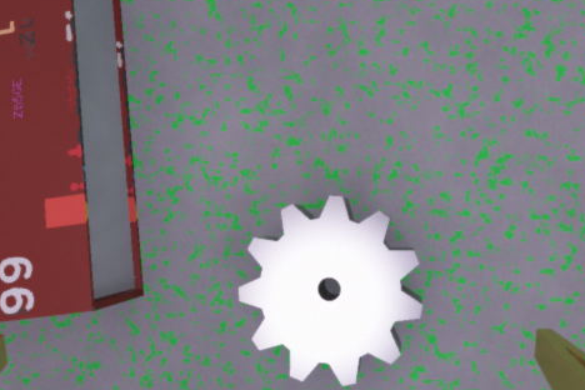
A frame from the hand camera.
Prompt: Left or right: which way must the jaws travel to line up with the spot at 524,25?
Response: right

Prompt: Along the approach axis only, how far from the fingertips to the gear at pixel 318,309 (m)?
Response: 0.031 m

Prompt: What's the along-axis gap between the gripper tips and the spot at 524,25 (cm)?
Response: 5.9 cm

